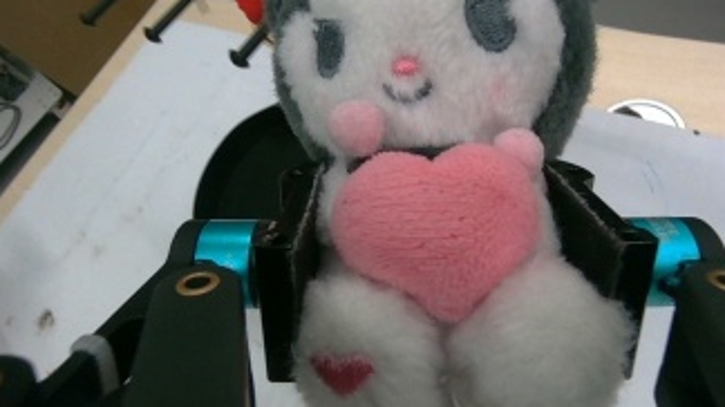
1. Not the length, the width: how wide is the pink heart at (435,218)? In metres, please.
0.029
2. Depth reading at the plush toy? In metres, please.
0.071
